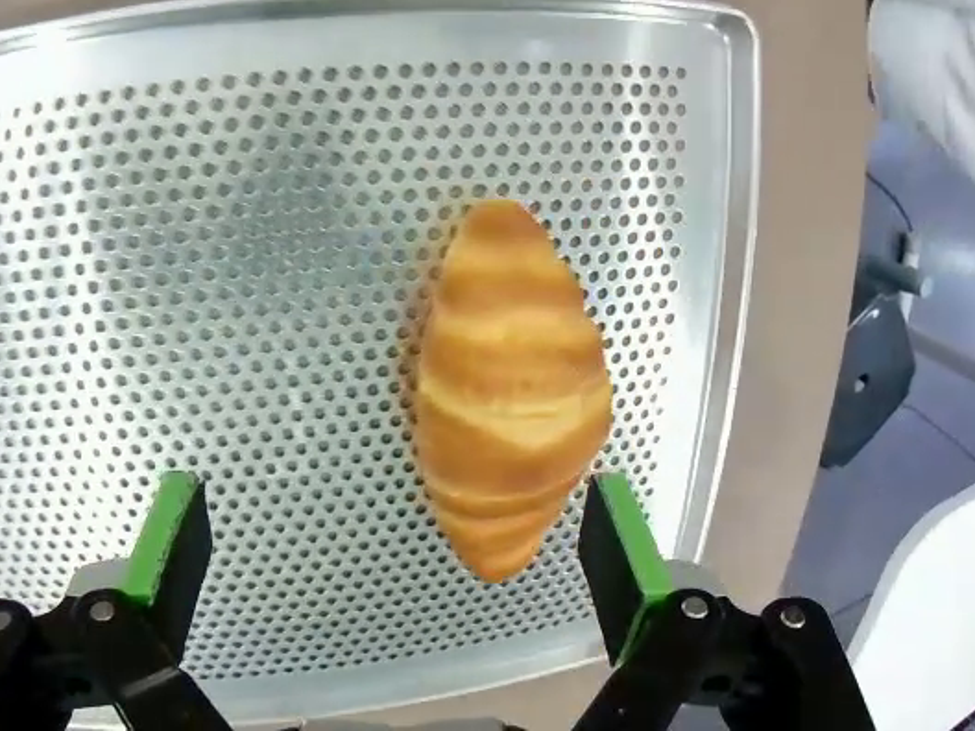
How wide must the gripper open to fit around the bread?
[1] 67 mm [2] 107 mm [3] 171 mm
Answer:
1
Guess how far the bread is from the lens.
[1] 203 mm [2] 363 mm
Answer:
1
